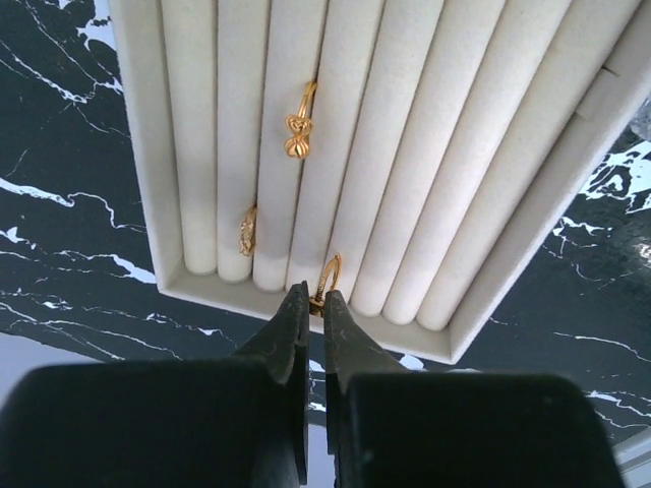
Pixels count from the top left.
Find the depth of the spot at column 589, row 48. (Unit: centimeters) About 10.2 centimeters.
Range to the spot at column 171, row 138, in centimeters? 14.0 centimeters or so.
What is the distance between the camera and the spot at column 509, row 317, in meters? The camera is 0.187 meters from the spot at column 509, row 317.
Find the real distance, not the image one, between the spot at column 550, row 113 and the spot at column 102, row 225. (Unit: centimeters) Close to 19.4 centimeters.
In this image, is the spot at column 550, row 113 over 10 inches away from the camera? No.
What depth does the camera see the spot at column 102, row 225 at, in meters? I'd estimate 0.194 meters.
